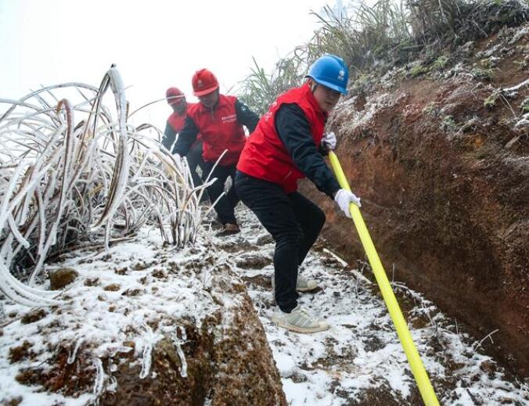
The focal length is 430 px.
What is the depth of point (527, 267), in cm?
170.2
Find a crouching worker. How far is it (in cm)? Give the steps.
Location: (280, 174)
Edges: (282, 325), (318, 59)
Apparent size = sqrt((318 - 282)^2 + (325 - 59)^2) = 268 px
Actual size: about 138.3 cm
Depth = focal length * actual size / apparent size = 430 * 138.3 / 268 = 221.9 cm
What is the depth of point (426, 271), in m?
2.145
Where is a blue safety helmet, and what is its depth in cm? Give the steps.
Location: (330, 73)
Edges: (314, 62), (347, 84)
Apparent size = sqrt((347 - 314)^2 + (84 - 62)^2) = 40 px
Actual size: about 19.8 cm
Depth = focal length * actual size / apparent size = 430 * 19.8 / 40 = 212.8 cm
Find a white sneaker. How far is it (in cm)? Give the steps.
Location: (298, 321)
Edges: (271, 316), (328, 327)
Apparent size = sqrt((328 - 271)^2 + (327 - 316)^2) = 58 px
Actual size: about 28.1 cm
Depth = focal length * actual size / apparent size = 430 * 28.1 / 58 = 208.3 cm
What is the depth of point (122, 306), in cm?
111.0
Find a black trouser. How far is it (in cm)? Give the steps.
Location: (283, 230)
Edges: (268, 181), (294, 307)
Apparent size = sqrt((294 - 268)^2 + (307 - 181)^2) = 129 px
Actual size: about 67.3 cm
Depth = focal length * actual size / apparent size = 430 * 67.3 / 129 = 224.3 cm
